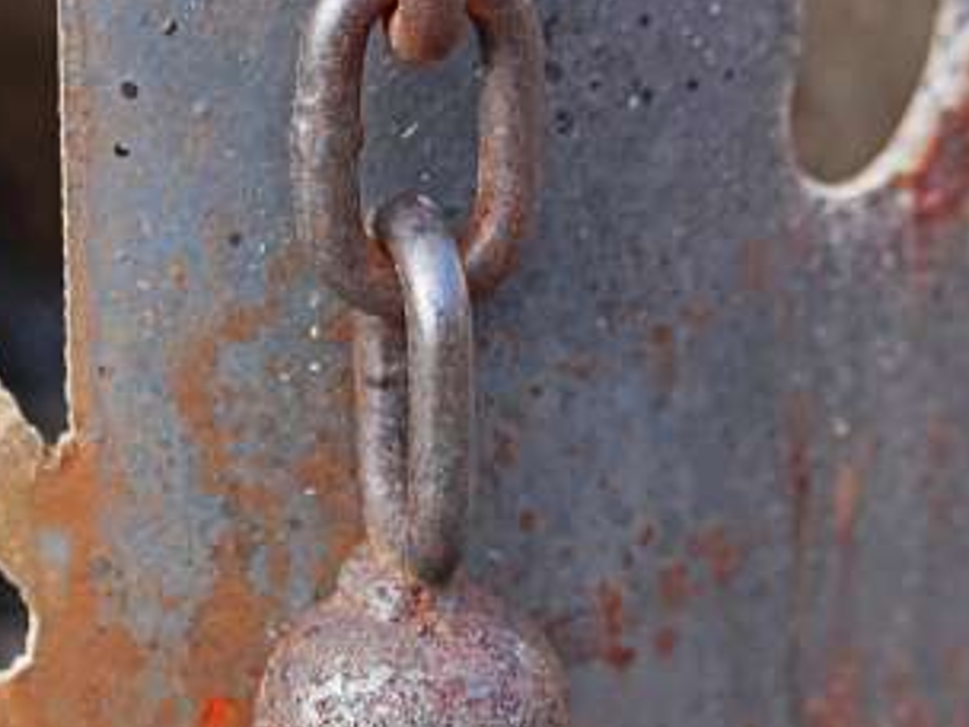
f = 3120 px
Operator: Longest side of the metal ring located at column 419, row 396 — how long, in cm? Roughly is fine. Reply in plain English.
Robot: Based on the photo, the length of the metal ring located at column 419, row 396 is estimated at 5 cm.
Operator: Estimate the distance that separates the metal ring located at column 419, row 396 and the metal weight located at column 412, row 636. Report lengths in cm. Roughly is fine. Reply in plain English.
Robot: distance from the metal ring located at column 419, row 396 to the metal weight located at column 412, row 636 is roughly 3 cm
